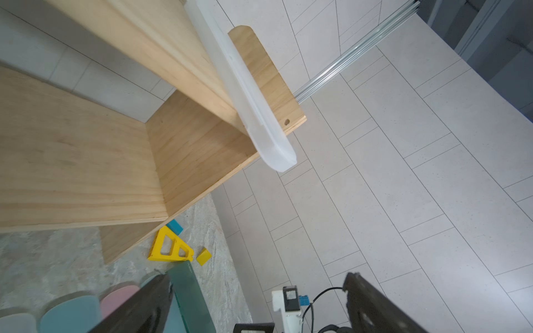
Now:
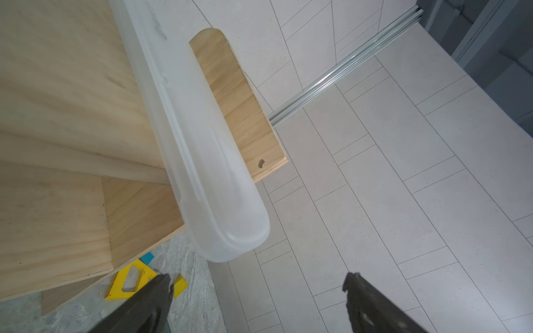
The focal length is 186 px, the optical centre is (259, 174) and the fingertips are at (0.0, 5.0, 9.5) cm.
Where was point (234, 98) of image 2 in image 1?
[264, 77]
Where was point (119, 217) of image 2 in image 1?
[171, 177]
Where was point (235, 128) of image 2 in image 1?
[266, 99]
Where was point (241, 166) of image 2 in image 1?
[276, 120]
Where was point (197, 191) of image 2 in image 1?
[260, 119]
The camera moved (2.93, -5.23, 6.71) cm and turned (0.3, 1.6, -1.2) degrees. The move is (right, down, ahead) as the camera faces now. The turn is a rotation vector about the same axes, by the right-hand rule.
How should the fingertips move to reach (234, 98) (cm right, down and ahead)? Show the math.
In image 1: (264, 77)
Lens distortion: small
With the camera's turn undone = (264, 77) rotated by (-0.3, -1.6, 1.2) degrees = (261, 78)
Disparity in x = 261 - 234 = 27 px
Pixels from centre = 261 - 259 = 2 px
Depth = (focal length * move right - pixels from centre * move ahead) / disparity = (186 * 2.93 - 2 * 6.71) / 27 = (544.98 - 13.42) / 27 = 531.56 / 27 = 19.7 cm
Right of the camera ≈ -2.6 cm
Down from the camera ≈ -7.6 cm
Offset = (right, down, depth) - fingertips = (-2.6, -7.6, 19.7) - (0.0, 5.0, 9.5) = (-2.6, -12.6, 10.2) cm
Would the fingertips close on that exact spot? no
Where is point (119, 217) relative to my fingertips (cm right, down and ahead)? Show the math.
In image 1: (171, 177)
Lens distortion: small
With the camera's turn undone = (171, 177) rotated by (-0.3, -1.6, 1.2) degrees = (164, 176)
Disparity in x = 164 - 119 = 45 px
Pixels from centre = 164 - 259 = -95 px
Depth = (focal length * move right - pixels from centre * move ahead) / disparity = (186 * 2.93 - (-95) * 6.71) / 45 = (544.98 - (-637.45)) / 45 = 1182.43 / 45 = 26.3 cm
Right of the camera ≈ -19.6 cm
Down from the camera ≈ 5.5 cm
Offset = (right, down, depth) - fingertips = (-19.6, 5.5, 26.3) - (0.0, 5.0, 9.5) = (-19.6, 0.5, 16.8) cm
Would the fingertips close on that exact spot? no
